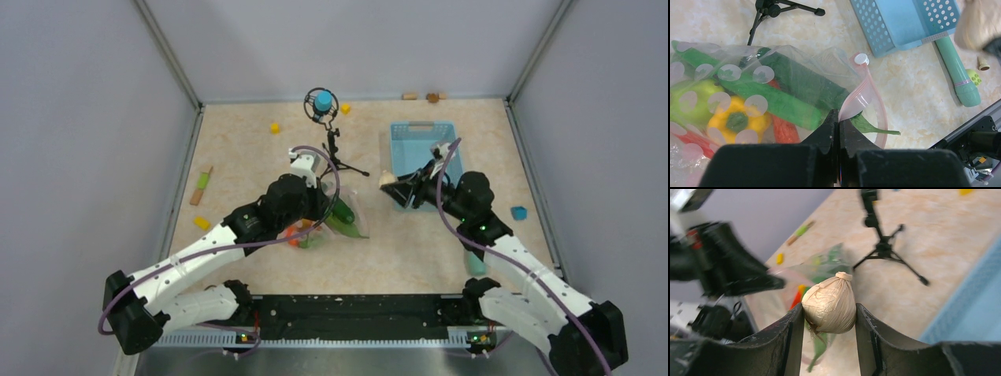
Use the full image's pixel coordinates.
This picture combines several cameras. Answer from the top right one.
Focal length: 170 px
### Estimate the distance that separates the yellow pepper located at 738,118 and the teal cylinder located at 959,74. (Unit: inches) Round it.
roughly 19 inches

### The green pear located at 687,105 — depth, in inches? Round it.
roughly 8 inches

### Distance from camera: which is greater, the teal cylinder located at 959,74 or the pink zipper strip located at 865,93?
the teal cylinder

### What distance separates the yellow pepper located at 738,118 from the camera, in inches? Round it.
roughly 8 inches

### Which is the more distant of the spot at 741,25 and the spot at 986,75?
the spot at 986,75

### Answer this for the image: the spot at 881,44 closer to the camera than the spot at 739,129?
no

